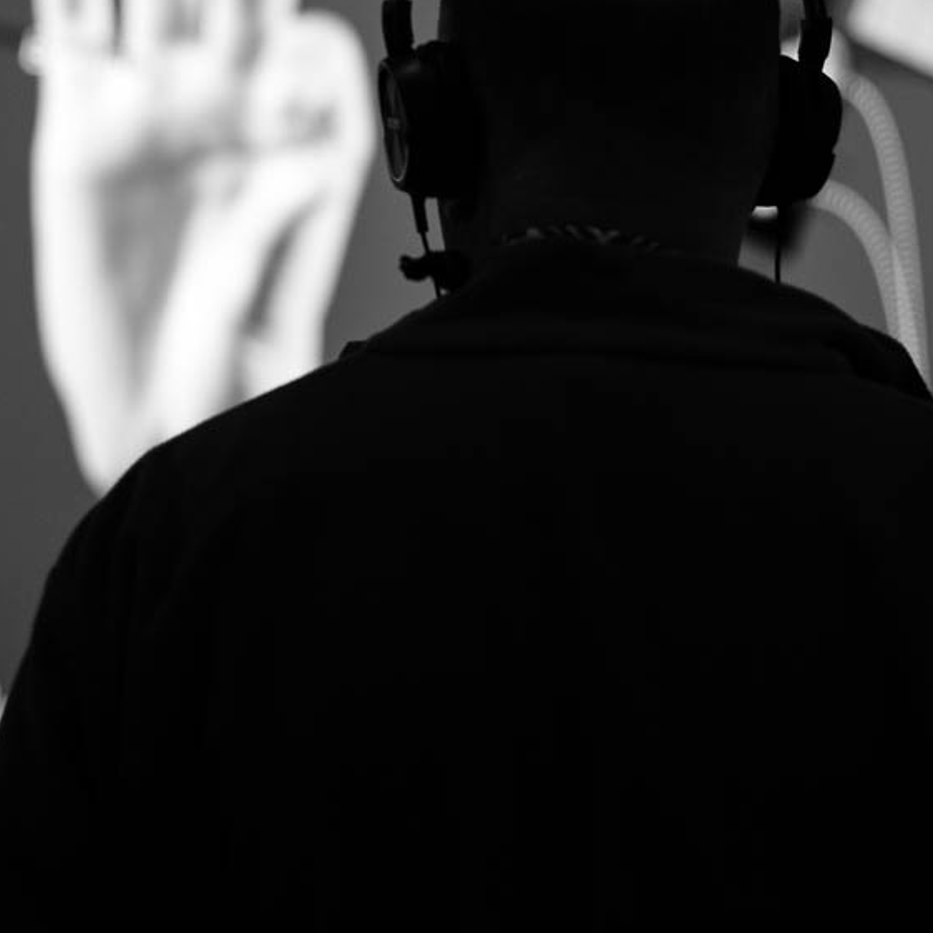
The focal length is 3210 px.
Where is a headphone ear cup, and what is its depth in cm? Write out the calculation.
Location: (429, 122)
Edge pixels: (419, 43), (435, 196)
Span in pixels = sqrt((435 - 419)**2 + (196 - 43)**2) = 154 px
True span ~ 6.3 cm
Distance = focal length * true span / span in pixels = 3210 * 6.3 / 154 = 131.3 cm
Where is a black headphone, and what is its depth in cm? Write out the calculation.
Location: (445, 83)
Edge pixels: (376, 93), (829, 19)
Span in pixels = sqrt((829 - 376)**2 + (93 - 19)**2) = 459 px
True span ~ 19.7 cm
Distance = focal length * true span / span in pixels = 3210 * 19.7 / 459 = 137.8 cm
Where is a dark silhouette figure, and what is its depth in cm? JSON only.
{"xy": [608, 555], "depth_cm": 120.0}
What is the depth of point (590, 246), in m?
1.257
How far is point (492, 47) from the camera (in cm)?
130.8
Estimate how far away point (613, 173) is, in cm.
128.4
